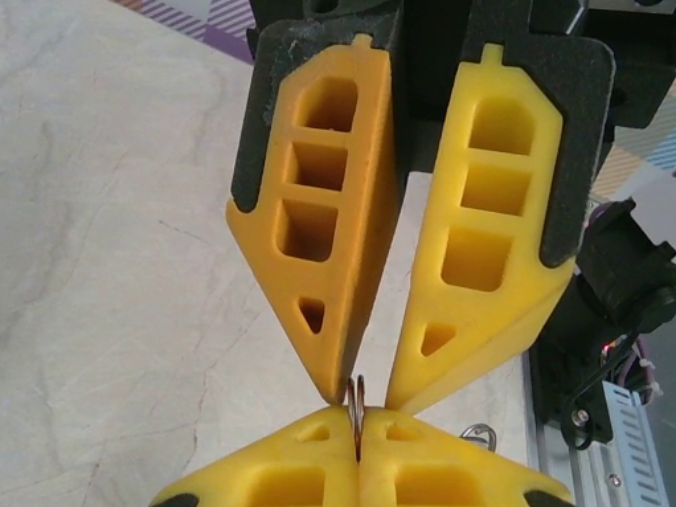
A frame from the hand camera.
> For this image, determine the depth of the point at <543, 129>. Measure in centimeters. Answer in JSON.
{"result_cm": 8.7}
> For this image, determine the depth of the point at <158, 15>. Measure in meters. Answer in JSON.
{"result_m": 0.693}
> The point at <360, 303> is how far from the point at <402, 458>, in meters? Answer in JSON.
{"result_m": 0.034}
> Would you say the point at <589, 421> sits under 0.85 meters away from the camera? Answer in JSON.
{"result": true}
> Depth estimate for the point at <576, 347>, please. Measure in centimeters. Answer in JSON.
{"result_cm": 44.9}
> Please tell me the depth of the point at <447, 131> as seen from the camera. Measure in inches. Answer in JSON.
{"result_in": 3.5}
